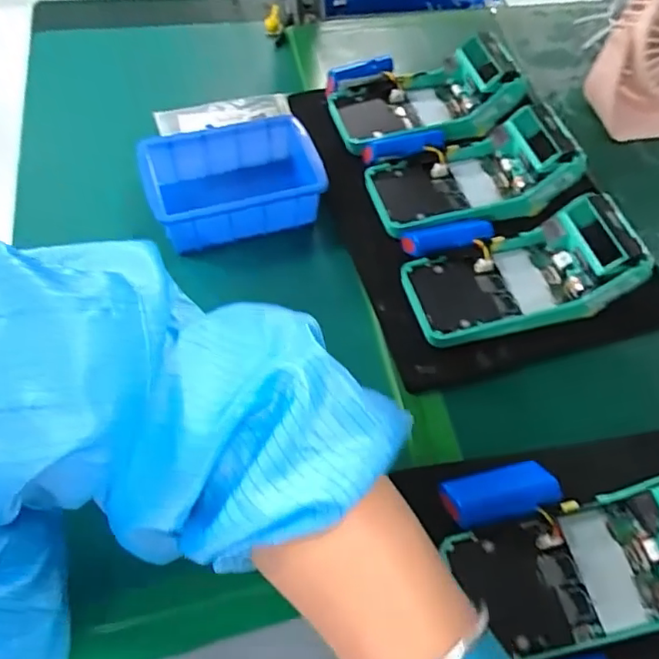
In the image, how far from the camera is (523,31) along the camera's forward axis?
670 mm

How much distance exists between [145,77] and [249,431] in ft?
1.75

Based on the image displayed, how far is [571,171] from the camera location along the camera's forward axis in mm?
469

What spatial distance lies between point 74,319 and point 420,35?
1.901ft

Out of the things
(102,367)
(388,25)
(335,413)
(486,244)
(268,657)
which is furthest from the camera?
(388,25)

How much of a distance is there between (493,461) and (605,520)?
77 millimetres

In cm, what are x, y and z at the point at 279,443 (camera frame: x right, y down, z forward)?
(-2.0, 4.4, 22.5)

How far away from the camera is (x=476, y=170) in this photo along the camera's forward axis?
0.52 m

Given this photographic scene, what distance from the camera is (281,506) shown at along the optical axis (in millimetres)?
221

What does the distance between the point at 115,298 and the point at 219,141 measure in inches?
12.35

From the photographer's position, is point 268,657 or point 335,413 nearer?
point 335,413

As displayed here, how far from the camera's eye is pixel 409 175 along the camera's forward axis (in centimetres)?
50.5

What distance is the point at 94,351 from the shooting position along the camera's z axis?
0.715 ft

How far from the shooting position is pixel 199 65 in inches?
24.91

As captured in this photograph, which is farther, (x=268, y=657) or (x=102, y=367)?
(x=268, y=657)

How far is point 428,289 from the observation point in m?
0.45

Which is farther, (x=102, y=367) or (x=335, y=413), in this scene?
(x=335, y=413)

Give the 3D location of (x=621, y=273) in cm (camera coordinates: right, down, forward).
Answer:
(21.0, -4.0, 41.8)

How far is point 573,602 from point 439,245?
26.3 cm

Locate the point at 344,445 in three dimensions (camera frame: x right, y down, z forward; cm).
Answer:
(0.6, 4.7, 23.7)

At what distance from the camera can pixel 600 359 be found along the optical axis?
1.510 ft

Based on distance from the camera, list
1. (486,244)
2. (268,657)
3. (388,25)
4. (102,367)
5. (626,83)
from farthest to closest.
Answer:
(388,25)
(626,83)
(486,244)
(268,657)
(102,367)

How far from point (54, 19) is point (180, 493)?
602 mm
